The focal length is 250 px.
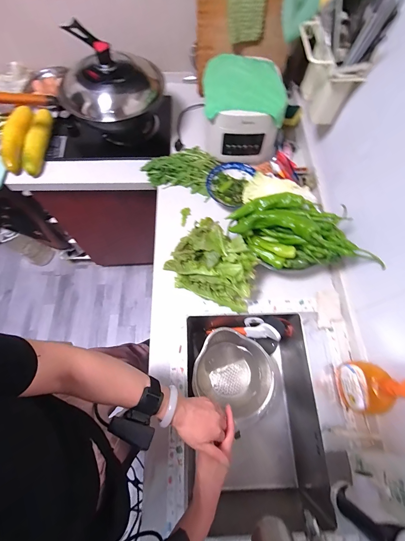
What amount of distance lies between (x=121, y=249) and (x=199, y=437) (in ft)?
3.570

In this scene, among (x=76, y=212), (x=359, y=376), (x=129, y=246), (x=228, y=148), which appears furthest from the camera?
(x=129, y=246)

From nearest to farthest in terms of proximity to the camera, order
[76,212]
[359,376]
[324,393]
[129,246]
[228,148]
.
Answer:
[359,376] < [324,393] < [228,148] < [76,212] < [129,246]

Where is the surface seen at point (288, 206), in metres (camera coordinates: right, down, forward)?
(0.224, -0.166, 0.662)

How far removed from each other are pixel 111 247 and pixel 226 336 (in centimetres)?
85.0

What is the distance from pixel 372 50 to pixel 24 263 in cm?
173.2

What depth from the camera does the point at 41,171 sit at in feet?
2.724

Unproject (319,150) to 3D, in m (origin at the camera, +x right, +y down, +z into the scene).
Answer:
(0.380, -0.391, 0.829)

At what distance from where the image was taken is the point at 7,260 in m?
1.464

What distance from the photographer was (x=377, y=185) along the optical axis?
795 mm

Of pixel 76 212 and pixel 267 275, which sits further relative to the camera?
pixel 76 212

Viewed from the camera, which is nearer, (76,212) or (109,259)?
(76,212)

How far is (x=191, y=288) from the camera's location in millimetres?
699

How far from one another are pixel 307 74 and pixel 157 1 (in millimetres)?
614

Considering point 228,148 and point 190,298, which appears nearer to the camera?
point 190,298

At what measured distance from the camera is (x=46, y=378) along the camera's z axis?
12.30 inches

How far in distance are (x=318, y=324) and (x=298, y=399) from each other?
277 mm

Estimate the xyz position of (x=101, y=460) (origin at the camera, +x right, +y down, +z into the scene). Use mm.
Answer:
(-158, 296, 397)

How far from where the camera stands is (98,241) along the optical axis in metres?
1.300

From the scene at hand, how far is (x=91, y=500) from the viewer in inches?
14.83

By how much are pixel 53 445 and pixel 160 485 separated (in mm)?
269

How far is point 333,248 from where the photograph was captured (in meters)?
0.584

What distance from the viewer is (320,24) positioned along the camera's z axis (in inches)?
24.60
